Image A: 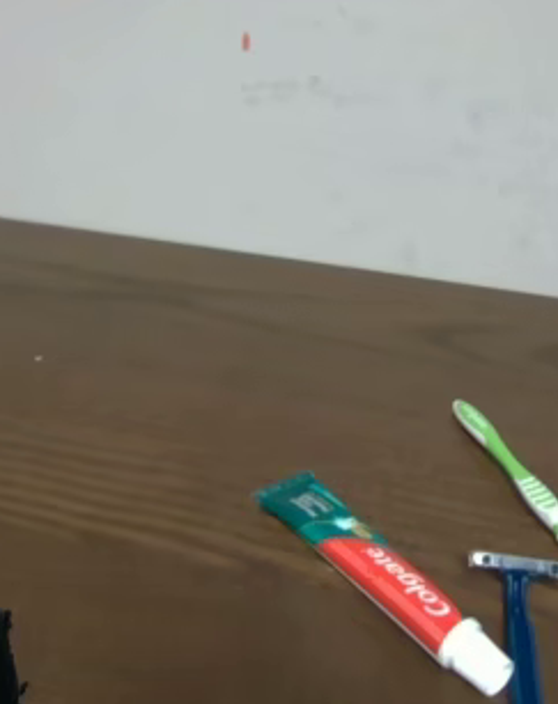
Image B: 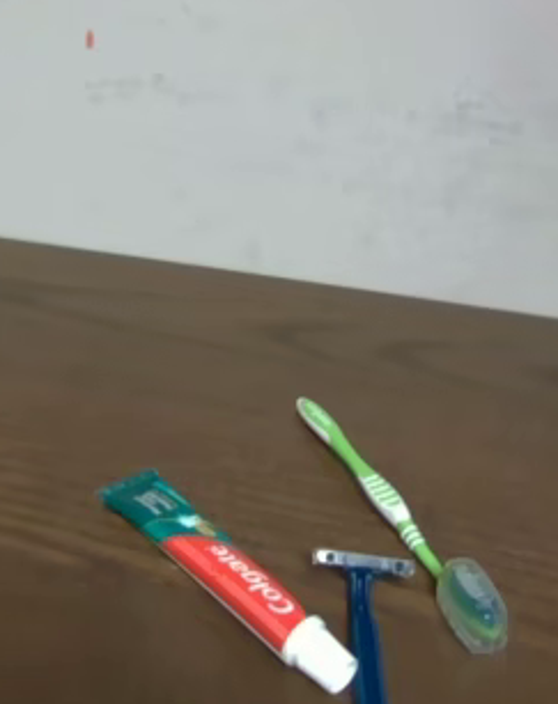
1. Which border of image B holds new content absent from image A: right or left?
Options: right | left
right
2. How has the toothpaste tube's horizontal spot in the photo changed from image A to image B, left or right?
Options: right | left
left
